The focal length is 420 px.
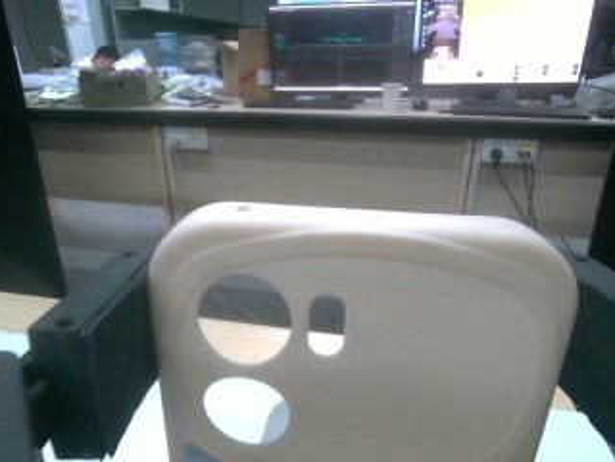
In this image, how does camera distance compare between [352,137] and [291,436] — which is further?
[352,137]

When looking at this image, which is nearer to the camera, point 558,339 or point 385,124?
point 558,339

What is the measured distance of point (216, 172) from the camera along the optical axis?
1.712 meters

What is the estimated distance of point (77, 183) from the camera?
1868 mm

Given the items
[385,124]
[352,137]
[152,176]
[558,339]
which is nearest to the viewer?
[558,339]

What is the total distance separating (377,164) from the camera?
156.5cm

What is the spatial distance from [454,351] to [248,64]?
191.5cm

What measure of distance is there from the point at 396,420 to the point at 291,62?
6.296 feet

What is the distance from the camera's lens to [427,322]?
0.244 feet

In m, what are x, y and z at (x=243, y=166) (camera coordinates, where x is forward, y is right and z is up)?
(1.679, -0.259, 0.259)

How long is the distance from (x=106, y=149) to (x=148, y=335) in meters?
1.900

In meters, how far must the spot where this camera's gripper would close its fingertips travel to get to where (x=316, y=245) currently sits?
0.040

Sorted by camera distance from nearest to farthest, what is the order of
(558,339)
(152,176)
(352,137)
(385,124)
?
1. (558,339)
2. (385,124)
3. (352,137)
4. (152,176)

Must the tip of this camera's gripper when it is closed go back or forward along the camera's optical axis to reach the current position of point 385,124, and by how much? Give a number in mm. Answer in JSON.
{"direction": "forward", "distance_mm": 1147}

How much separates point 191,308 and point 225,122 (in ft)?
3.586

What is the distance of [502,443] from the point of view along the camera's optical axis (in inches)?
3.11

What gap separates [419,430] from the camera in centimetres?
8.0

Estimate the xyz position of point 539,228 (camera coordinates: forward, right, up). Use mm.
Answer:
(1503, 836, 11)

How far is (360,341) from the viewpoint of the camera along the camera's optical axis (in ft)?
0.251

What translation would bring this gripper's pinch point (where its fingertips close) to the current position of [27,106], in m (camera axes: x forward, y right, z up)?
(1.091, -0.821, 0.367)

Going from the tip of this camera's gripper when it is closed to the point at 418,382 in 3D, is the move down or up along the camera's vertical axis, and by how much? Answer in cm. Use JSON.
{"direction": "down", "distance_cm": 2.1}

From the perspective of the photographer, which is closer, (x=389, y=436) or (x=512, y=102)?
(x=389, y=436)

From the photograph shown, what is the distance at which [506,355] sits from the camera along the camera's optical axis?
2.94 inches

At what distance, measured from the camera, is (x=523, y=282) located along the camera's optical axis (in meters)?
0.071

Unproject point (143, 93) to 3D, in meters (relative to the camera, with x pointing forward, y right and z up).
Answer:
(1.685, -0.666, 0.557)

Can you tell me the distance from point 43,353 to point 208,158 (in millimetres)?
1696

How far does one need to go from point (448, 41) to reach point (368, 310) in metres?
1.848
